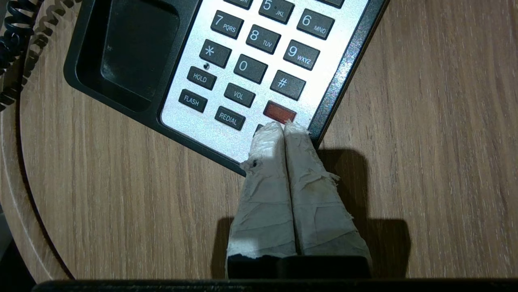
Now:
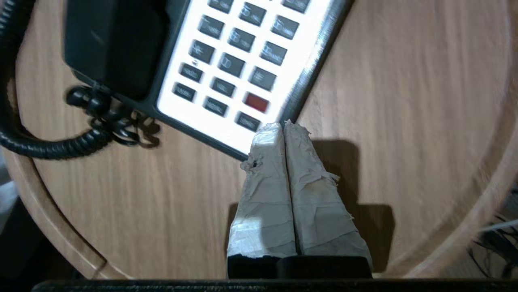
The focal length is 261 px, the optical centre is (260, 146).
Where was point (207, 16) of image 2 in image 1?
[223, 12]
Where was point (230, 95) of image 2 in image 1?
[249, 104]
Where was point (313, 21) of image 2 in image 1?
[351, 17]
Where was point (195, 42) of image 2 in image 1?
[207, 42]
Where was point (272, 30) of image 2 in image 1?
[300, 27]
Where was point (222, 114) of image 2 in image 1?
[238, 127]
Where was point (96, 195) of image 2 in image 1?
[88, 218]
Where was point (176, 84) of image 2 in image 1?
[184, 92]
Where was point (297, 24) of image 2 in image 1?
[332, 20]
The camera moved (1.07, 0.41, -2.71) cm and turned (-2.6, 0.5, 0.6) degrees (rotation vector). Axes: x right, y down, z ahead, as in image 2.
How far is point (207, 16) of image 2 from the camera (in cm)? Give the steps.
Same point in image 1: (223, 12)
Lens distortion: small
Corrected for the turn = (223, 12) rotated by (2.6, -0.5, -0.6) degrees = (218, -3)
Shift in y = -3 - 16 = -19 px
Pixels from centre = -3 - 146 = -149 px
Depth = (focal length · move down - pixels from centre · move ahead) / shift = (261 · 0.41 - (-149) · (-2.71)) / (-19) = (107.01 - 403.79) / (-19) = -296.78 / (-19) = 15.6 cm
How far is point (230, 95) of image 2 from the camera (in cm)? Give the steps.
Same point in image 1: (249, 104)
Lens distortion: small
Corrected for the turn = (249, 104) rotated by (2.6, -0.5, -0.6) degrees = (246, 92)
Shift in x = 246 - 230 = 16 px
Pixels from centre = 246 - 260 = -14 px
Depth = (focal length · move right - pixels from centre · move ahead) / shift = (261 · 1.07 - (-14) · (-2.71)) / 16 = (279.27 - 37.94) / 16 = 241.33 / 16 = 15.1 cm
